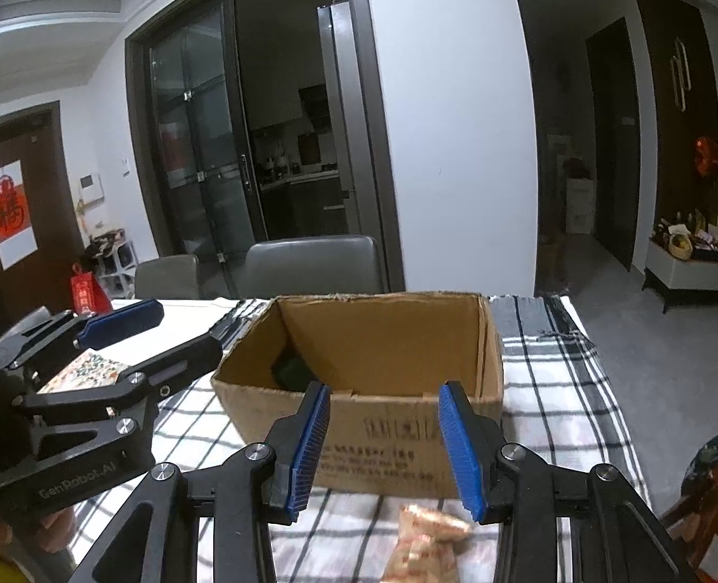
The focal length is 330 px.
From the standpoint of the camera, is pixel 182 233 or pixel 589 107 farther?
pixel 589 107

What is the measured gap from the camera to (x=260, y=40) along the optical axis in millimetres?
2720

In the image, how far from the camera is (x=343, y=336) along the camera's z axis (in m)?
0.364

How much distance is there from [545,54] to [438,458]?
3.773 m

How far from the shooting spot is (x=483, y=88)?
998 millimetres

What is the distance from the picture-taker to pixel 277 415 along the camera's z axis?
0.780 ft

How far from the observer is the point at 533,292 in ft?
4.296

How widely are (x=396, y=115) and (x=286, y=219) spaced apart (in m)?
2.579

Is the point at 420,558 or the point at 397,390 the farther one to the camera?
the point at 397,390

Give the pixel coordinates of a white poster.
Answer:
(8, 213)

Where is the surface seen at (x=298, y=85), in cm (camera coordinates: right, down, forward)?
(-69.6, -224.2, 304.3)

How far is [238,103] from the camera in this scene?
4.485 feet

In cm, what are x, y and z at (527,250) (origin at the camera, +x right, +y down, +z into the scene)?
(70.2, -17.6, 123.9)

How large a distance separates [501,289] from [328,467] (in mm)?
1281

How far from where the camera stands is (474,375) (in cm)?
34.7

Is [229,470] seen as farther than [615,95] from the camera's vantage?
No

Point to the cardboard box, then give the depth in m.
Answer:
(379, 461), 0.238 m

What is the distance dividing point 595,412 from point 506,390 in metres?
0.123

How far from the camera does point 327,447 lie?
0.245 meters
